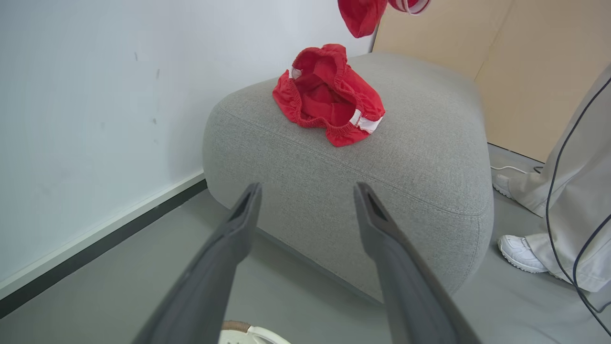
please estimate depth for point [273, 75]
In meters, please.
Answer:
0.74m
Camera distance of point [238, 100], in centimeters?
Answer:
44cm
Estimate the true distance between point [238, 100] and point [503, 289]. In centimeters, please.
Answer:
79cm
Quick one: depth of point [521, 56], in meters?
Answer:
1.04m
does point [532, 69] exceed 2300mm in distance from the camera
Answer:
nope
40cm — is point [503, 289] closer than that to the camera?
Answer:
nope
